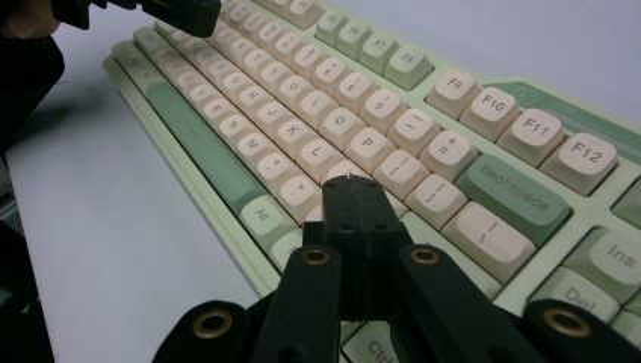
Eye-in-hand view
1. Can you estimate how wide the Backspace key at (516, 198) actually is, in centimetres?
approximately 1.7cm
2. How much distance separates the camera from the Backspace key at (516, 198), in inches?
approximately 4.6in
